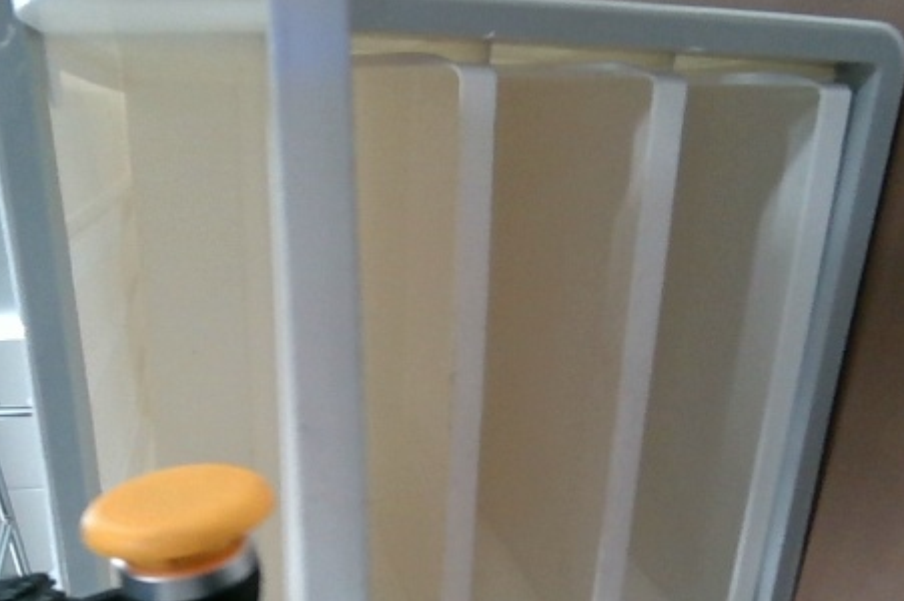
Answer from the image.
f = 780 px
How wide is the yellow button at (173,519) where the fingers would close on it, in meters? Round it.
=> 0.04 meters.
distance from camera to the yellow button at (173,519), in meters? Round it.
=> 0.18 meters.
